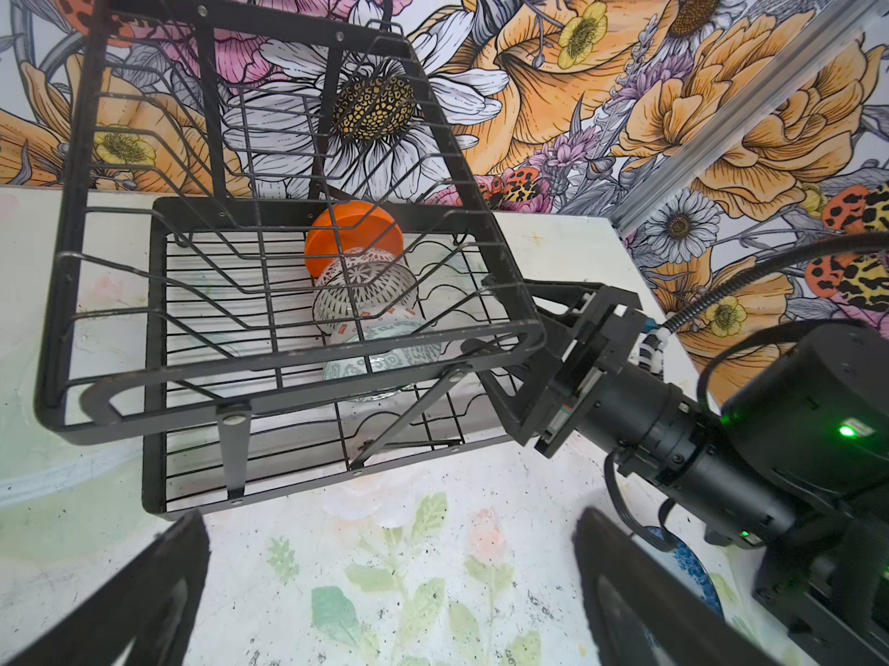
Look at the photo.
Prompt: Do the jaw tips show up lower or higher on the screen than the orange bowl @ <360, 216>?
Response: lower

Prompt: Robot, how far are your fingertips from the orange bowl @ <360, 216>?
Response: 13.0in

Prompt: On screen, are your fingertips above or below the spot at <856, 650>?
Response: above

